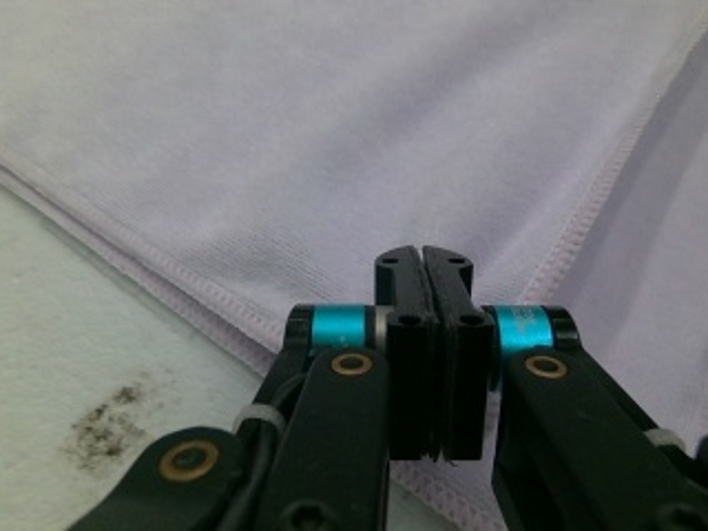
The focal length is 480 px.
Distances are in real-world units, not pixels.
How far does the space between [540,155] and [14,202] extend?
0.601ft

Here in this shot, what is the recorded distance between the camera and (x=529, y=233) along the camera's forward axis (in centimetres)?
14.6

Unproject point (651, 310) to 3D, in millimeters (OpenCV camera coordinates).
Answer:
(80, 12, 125)

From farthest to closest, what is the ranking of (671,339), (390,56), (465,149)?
(390,56)
(465,149)
(671,339)

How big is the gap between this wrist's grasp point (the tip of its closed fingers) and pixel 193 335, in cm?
6.6

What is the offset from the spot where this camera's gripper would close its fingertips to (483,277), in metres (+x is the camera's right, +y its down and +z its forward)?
(0.023, -0.004, 0.022)

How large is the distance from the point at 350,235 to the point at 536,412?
0.097 metres

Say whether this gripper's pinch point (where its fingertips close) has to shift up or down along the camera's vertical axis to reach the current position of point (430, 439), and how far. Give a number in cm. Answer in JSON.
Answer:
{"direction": "down", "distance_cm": 2.3}

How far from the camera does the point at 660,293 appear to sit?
0.129 m

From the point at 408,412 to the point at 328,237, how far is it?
0.078m

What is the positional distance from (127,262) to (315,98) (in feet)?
0.306

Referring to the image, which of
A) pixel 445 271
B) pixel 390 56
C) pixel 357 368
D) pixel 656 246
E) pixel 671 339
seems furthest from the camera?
pixel 390 56

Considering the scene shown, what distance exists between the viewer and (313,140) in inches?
6.99

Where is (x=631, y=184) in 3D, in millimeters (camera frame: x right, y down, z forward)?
(95, -28, 160)

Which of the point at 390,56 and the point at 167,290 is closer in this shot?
the point at 167,290

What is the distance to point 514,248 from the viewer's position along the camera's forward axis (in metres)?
0.142

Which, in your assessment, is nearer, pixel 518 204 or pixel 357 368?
pixel 357 368

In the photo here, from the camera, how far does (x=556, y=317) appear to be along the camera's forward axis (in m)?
0.082

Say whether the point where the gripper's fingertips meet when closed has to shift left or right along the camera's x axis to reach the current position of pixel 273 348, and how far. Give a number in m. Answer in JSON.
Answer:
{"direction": "left", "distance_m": 0.035}

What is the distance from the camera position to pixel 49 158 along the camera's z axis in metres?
0.178

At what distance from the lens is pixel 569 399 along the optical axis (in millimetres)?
63

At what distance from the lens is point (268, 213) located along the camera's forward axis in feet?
0.524

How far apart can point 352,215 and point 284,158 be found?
36mm

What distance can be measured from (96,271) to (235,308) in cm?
4.8

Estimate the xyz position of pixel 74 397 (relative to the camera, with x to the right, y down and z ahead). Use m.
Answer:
(-0.074, 0.035, 0.130)

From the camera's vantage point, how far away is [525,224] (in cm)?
15.1

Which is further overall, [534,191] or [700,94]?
[700,94]
